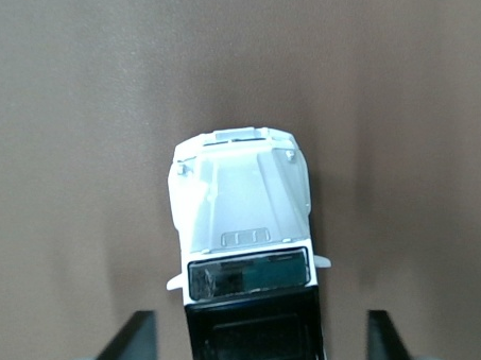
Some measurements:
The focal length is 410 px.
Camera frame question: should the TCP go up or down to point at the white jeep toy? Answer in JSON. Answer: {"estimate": "up"}
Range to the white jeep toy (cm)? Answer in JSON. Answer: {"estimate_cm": 13.5}
